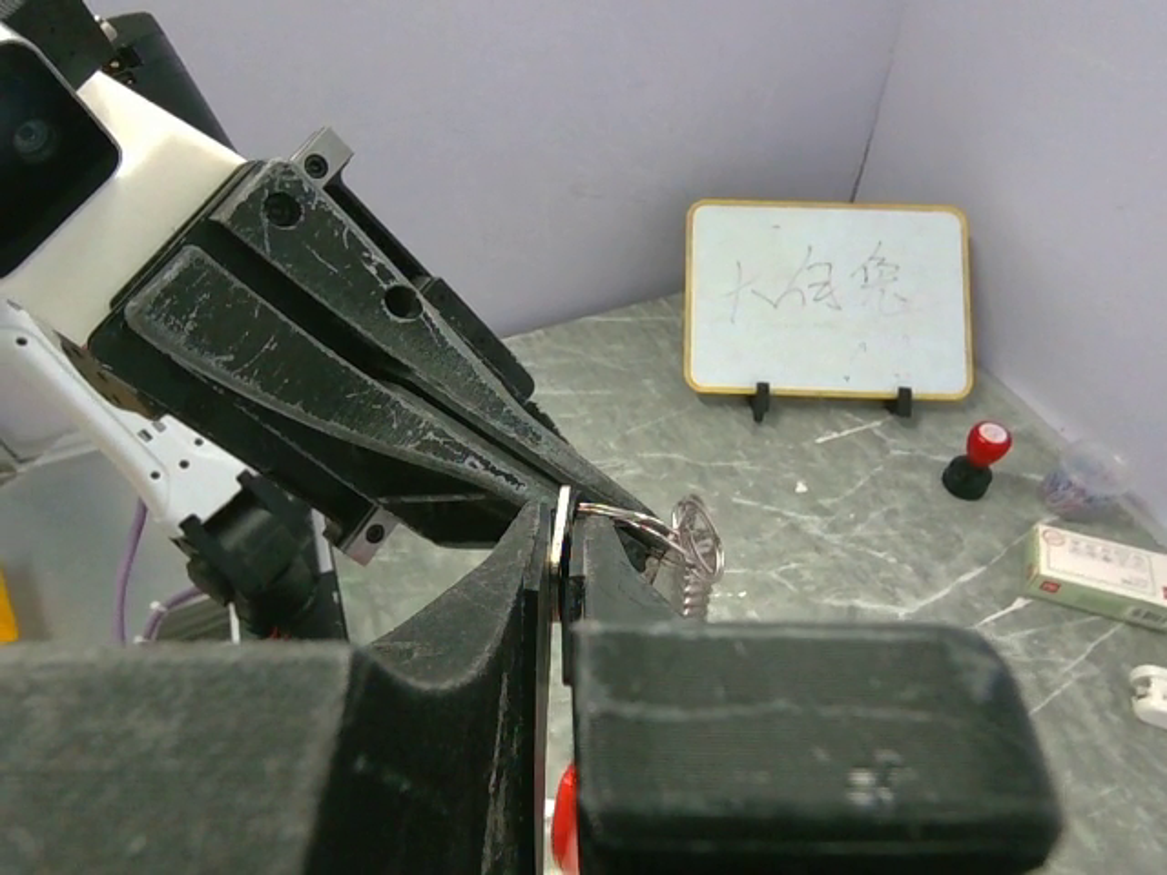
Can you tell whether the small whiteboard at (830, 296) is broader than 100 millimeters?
Yes.
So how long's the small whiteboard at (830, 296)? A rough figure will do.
I'd put the small whiteboard at (830, 296) at 305 millimeters.
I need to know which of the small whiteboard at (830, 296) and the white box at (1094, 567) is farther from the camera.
It's the small whiteboard.
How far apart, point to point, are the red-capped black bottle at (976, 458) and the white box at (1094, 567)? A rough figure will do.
Estimated: 127 millimeters.
